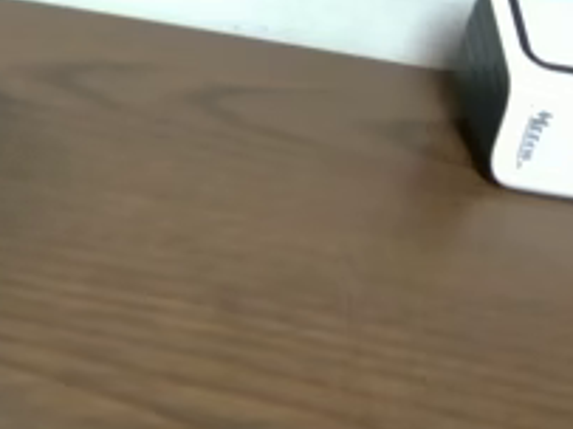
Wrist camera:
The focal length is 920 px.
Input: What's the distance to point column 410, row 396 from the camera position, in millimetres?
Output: 361 millimetres.
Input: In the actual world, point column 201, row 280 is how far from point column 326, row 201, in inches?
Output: 3.9 inches.
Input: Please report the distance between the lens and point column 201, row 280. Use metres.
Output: 0.385 metres.
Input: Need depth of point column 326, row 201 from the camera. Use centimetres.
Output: 46.2 centimetres.
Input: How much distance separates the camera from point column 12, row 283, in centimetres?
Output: 35.2 centimetres.
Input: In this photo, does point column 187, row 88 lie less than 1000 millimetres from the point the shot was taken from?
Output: Yes.
